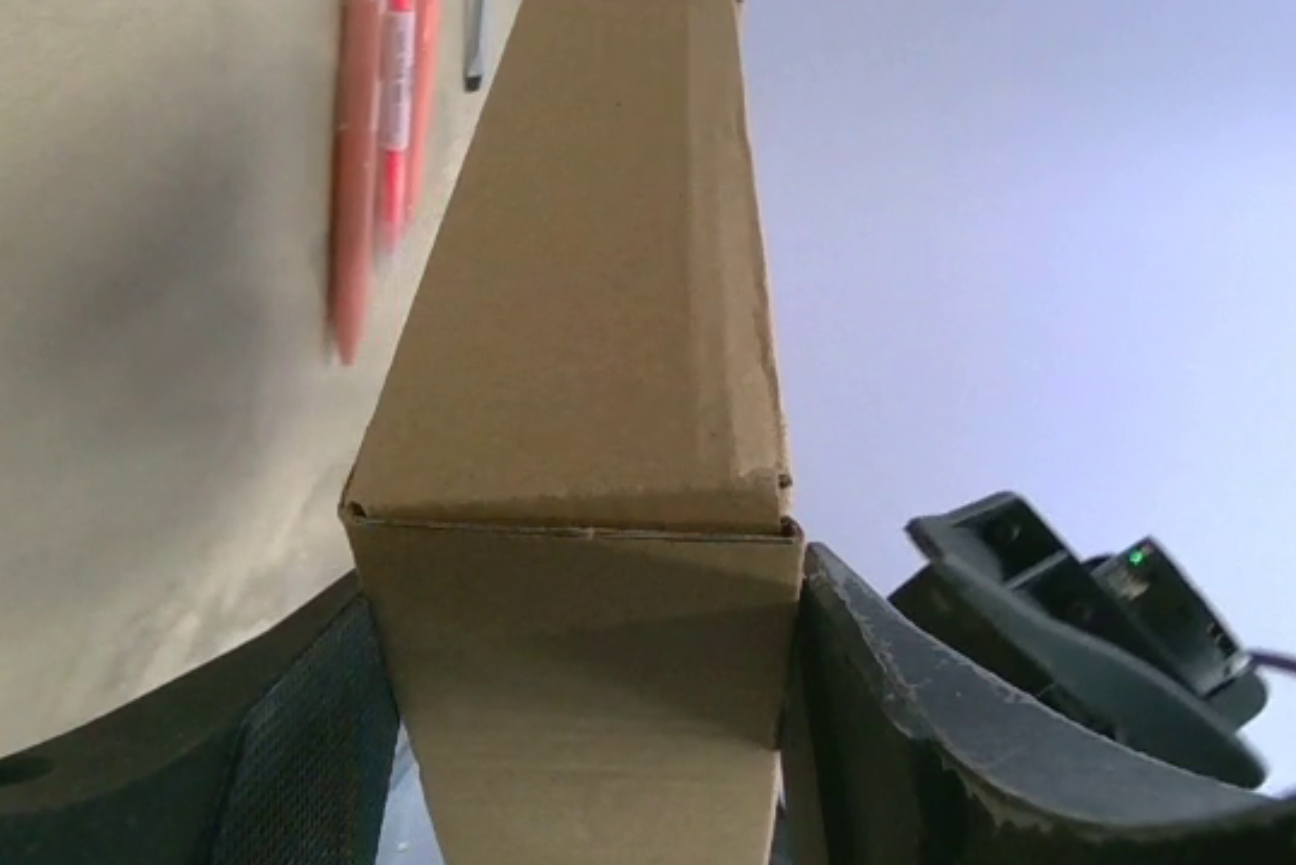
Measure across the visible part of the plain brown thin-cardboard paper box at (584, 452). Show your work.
Actual span ≈ 4.9 cm
Edge pixels: (350, 480), (783, 429)
Span in the image = √((783 - 350)² + (480 - 429)²) = 436 px
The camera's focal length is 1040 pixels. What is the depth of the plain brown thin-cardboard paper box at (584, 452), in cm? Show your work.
Distance from the camera = focal length · actual span / span in the image = 1040 · 4.9 / 436 = 11.7 cm
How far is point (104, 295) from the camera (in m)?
0.222
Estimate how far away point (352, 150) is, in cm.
32.5
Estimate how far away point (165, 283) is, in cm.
24.5
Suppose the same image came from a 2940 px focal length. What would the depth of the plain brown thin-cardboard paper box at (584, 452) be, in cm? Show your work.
Distance from the camera = focal length · actual span / span in the image = 2940 · 4.9 / 436 = 33.0 cm
